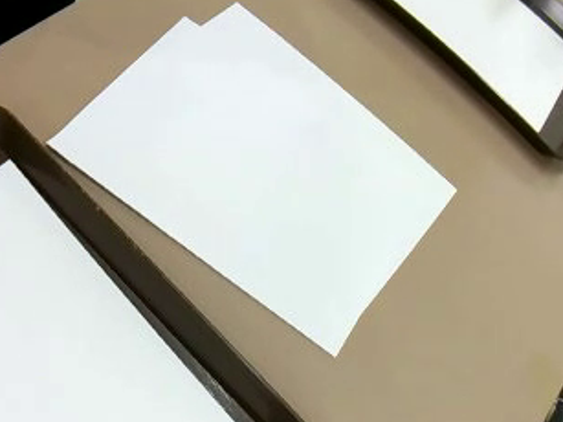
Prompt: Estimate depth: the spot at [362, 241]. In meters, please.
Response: 0.587

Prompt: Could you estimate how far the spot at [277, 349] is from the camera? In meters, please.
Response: 0.512

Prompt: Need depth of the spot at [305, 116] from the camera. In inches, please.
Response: 24.9

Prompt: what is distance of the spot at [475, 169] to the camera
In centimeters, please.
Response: 68.0

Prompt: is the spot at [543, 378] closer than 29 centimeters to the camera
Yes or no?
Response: No

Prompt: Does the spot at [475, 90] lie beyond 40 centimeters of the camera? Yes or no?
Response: Yes

